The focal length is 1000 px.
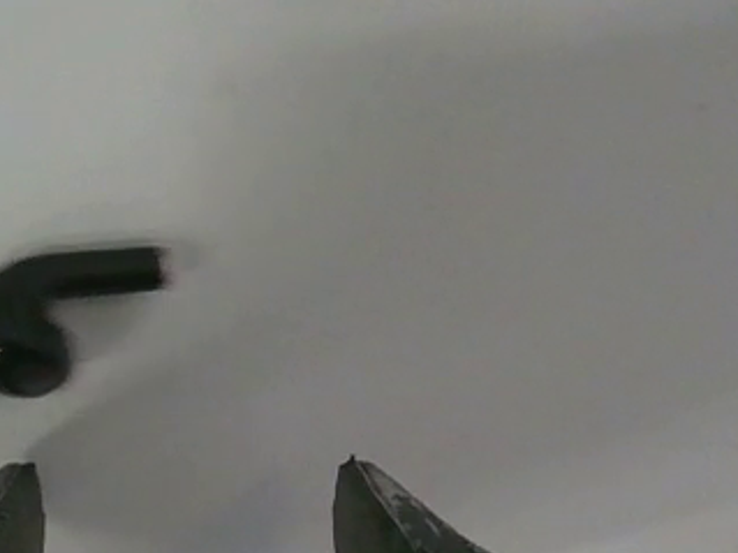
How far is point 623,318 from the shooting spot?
18.6cm

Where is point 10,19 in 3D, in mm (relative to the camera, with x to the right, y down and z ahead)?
(-42, -30, 114)

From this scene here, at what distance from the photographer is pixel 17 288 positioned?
124 millimetres

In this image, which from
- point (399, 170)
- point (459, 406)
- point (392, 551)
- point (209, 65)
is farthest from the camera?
point (459, 406)

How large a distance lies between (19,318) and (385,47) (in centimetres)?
6.1

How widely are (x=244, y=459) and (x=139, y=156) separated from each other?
5.5 centimetres

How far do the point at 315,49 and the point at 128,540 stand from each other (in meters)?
0.081

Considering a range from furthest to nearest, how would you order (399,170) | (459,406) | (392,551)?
(459,406) → (399,170) → (392,551)

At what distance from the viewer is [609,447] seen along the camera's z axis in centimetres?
20.0

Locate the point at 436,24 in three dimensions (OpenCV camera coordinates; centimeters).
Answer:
(0.8, -3.4, 14.2)

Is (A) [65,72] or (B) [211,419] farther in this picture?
(B) [211,419]

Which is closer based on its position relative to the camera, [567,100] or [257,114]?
[257,114]

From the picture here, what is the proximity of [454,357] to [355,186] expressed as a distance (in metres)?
0.039

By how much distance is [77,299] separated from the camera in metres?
0.132

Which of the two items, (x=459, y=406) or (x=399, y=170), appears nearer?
(x=399, y=170)

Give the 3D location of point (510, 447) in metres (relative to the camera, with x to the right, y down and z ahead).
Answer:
(0.025, 0.032, 0.187)

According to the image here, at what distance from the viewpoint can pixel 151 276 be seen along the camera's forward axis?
13.4 centimetres

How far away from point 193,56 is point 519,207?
61 millimetres

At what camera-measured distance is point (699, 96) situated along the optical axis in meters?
0.171

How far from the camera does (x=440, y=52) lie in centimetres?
14.4

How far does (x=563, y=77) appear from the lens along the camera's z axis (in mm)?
157

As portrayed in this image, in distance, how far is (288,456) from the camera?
163 millimetres

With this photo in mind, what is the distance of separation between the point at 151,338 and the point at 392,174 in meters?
0.042
